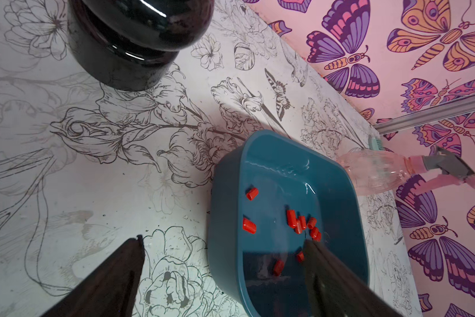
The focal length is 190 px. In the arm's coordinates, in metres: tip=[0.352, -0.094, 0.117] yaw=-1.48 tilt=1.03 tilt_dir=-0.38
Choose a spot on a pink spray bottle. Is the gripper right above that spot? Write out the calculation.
Pink spray bottle: at (378, 170)
Going straight down, the gripper lands at: (149, 240)
Gap right in the picture: about 0.390 m
Gap up in the picture: about 0.104 m
Picture right, in the arm's axes = (cos(yaw), sin(yaw)) = (cos(-1.48), sin(-1.48)) = (0.091, -0.996)
Picture up, in the arm's axes = (-sin(yaw), cos(yaw)) = (0.996, 0.091)
Move = gap right * picture right + gap up * picture up = 0.390 * (0.091, -0.996) + 0.104 * (0.996, 0.091) = (0.139, -0.379) m
Target = tip + move = (0.352, -0.094) + (0.139, -0.379) = (0.491, -0.473) m
Length of the move = sqrt(0.139^2 + (-0.379)^2) = 0.404 m
Lined up (within 0.02 m)? 0.404 >= 0.02, so no
